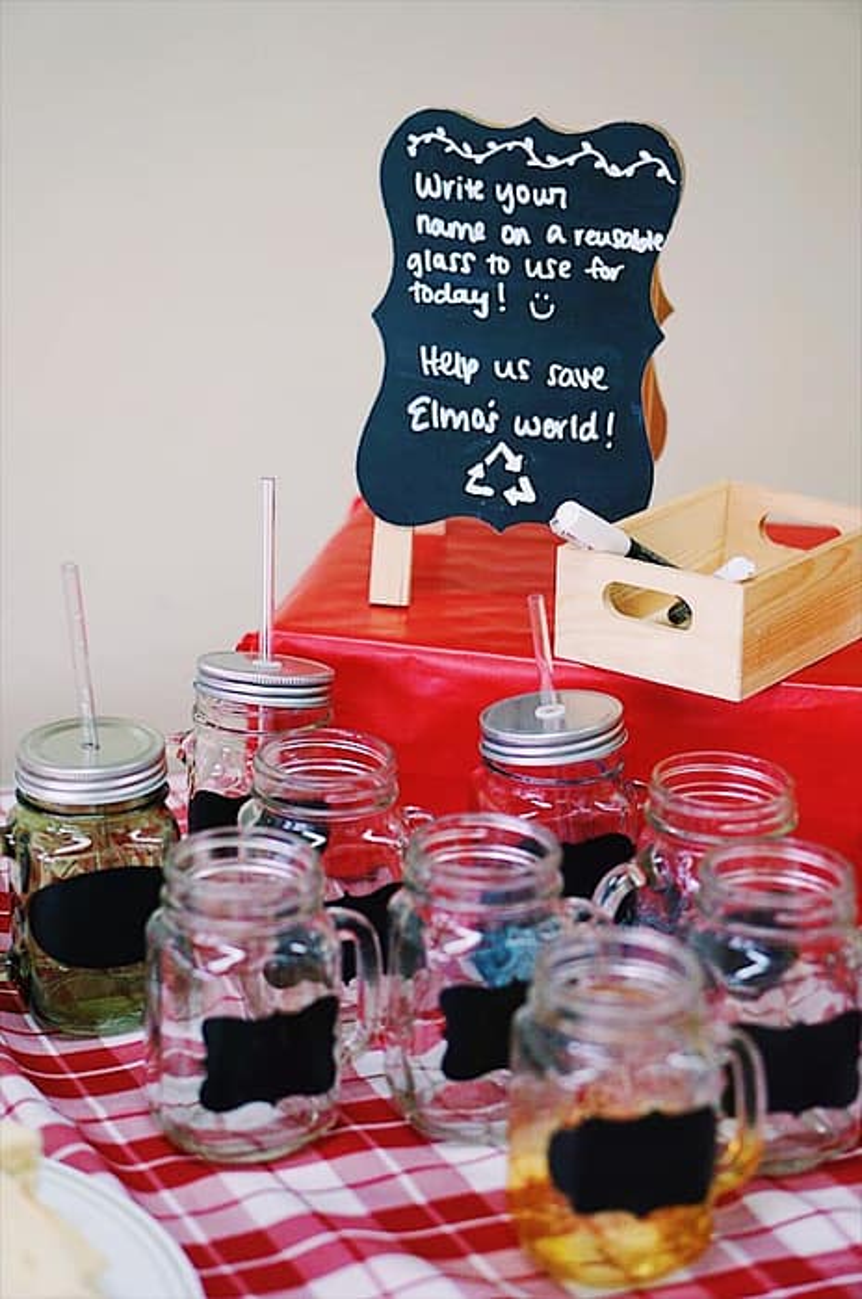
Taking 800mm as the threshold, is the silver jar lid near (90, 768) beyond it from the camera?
Yes
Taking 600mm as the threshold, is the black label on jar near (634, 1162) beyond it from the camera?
Yes
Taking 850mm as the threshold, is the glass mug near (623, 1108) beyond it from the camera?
Yes
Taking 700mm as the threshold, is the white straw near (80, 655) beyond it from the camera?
Yes
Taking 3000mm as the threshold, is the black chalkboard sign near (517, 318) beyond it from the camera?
No
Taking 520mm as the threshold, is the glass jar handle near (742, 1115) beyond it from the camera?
Yes
